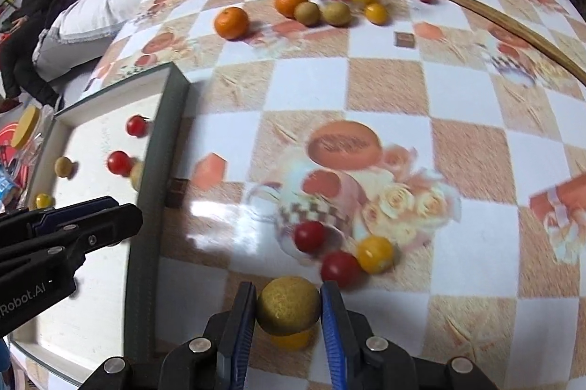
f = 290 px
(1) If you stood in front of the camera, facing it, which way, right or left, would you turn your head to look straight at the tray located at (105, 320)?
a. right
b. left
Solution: a
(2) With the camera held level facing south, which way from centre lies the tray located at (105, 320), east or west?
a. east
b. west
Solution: a
